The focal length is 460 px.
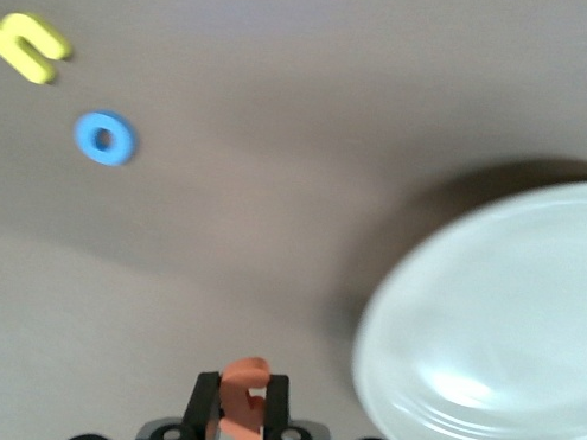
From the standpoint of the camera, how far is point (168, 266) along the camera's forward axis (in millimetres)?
248

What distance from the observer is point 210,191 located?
0.226 m

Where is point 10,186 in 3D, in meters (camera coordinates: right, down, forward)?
(-0.147, -0.017, 0.231)

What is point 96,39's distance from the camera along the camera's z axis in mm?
196

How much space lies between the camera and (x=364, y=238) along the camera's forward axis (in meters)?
0.232

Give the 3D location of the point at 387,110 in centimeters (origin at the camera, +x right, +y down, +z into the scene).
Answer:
(4.1, -4.8, 20.3)

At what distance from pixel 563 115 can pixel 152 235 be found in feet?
0.658

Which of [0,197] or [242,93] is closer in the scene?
[242,93]

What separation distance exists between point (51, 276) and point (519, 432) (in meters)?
0.296

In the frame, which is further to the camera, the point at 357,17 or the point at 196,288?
the point at 196,288

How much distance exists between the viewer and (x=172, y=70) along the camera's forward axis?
0.658ft

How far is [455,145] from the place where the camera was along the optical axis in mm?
208

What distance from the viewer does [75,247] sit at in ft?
0.807

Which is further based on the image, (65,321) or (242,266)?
(65,321)

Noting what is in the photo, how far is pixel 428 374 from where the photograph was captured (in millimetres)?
266

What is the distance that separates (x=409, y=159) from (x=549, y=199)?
6.1 centimetres

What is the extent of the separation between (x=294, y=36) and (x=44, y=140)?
130mm

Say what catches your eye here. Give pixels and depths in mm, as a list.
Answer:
- plate (509, 327): 249 mm
